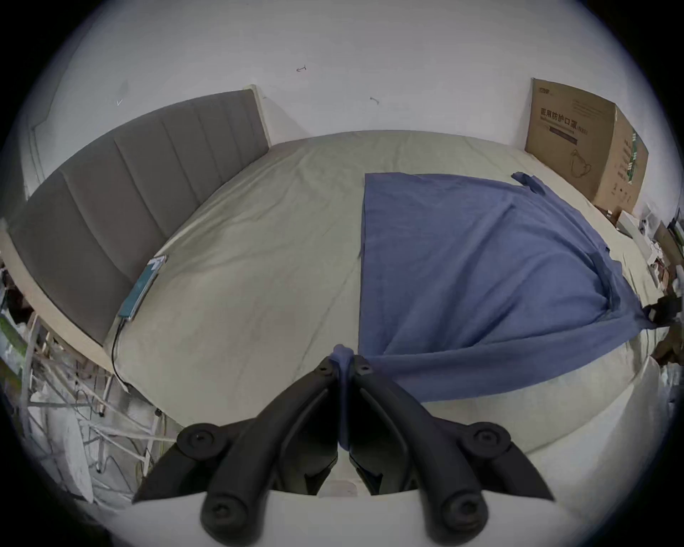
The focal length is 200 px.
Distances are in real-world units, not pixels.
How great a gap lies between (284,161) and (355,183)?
0.378 m

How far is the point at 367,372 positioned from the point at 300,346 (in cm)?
11.8

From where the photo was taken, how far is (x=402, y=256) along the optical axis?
252 millimetres

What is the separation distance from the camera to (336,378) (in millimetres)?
89

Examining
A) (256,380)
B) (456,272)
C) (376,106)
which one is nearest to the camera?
(256,380)

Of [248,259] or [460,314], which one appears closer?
[460,314]

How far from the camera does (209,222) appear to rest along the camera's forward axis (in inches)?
15.90

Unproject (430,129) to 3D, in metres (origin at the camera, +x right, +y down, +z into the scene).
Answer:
(0.454, -0.752, 0.812)

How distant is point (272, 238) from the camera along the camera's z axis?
0.314 metres

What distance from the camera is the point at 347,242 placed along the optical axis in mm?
283

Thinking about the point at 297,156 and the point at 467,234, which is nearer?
the point at 467,234

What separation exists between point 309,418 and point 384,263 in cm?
20.7

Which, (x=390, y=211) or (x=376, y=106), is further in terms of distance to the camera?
(x=376, y=106)

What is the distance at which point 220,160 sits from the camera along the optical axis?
0.570 metres

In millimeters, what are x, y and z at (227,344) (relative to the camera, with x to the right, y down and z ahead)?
(-130, 79, 196)

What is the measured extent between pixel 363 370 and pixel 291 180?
505mm

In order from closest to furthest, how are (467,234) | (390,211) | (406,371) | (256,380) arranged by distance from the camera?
1. (406,371)
2. (256,380)
3. (467,234)
4. (390,211)

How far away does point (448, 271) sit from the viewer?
0.223 meters

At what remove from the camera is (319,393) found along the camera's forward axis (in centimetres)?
7.5

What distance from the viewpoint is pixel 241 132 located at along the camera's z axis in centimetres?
65.5

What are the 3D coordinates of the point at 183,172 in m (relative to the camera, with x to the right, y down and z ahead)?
(-0.463, -0.296, 0.421)

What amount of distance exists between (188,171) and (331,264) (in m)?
0.563

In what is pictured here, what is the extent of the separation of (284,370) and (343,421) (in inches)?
4.03
